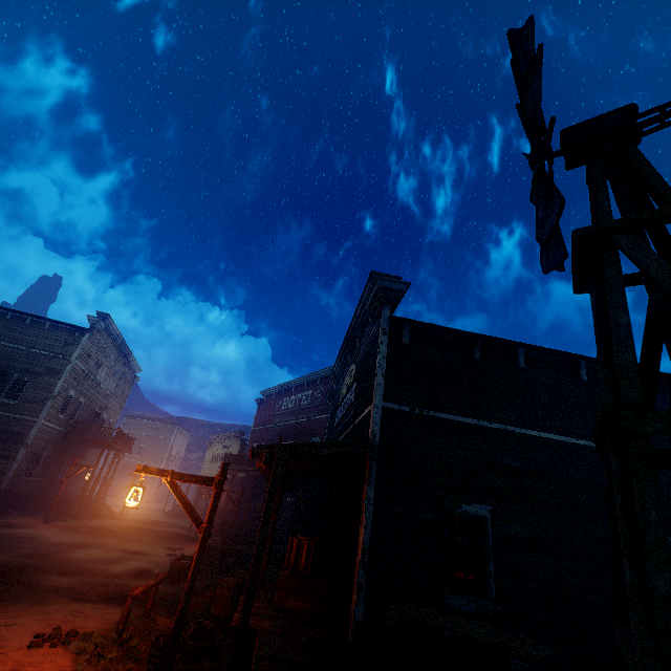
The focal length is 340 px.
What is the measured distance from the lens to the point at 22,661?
5.39m

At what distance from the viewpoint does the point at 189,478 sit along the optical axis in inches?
256

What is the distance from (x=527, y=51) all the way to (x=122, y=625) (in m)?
11.0

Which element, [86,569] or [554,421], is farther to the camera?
[86,569]

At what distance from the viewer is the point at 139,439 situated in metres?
51.4

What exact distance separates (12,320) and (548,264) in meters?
29.3

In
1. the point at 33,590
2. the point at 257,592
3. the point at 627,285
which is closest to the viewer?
the point at 627,285

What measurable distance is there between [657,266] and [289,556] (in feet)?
25.4

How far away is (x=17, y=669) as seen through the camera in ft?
16.9

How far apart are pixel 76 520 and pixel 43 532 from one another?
5440 mm

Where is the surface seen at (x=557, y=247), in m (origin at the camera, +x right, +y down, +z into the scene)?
(2.52, -0.99, 3.81)

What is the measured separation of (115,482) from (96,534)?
1500 inches

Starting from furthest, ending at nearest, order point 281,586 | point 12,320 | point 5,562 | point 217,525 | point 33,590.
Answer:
1. point 217,525
2. point 12,320
3. point 5,562
4. point 33,590
5. point 281,586

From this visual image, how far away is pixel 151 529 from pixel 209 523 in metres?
21.1

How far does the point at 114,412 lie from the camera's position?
32.0 metres

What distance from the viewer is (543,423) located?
25.2 feet

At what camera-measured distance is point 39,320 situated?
2212cm

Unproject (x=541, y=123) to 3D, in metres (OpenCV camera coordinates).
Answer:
(2.37, -2.44, 3.86)

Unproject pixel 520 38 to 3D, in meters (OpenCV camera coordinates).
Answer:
(1.80, -2.89, 3.27)

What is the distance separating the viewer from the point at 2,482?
18391 millimetres

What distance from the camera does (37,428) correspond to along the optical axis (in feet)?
65.2

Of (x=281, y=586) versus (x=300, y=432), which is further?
(x=300, y=432)
